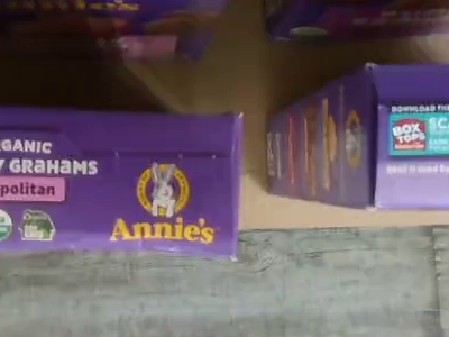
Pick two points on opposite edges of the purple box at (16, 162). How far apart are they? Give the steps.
Physical span ≈ 4.3 cm
Edges: (13, 250), (18, 108)
Apparent span = sqrt((18 - 13)^2 + (250 - 108)^2) = 142 px
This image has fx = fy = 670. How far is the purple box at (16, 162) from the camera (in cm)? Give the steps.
Depth = focal length * physical span / apparent span = 670 * 4.3 / 142 = 20.3 cm
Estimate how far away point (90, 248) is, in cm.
20.5
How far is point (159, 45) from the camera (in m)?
0.349
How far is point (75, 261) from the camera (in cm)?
47.4
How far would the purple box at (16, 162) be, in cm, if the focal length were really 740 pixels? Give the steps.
Depth = focal length * physical span / apparent span = 740 * 4.3 / 142 = 22.4 cm
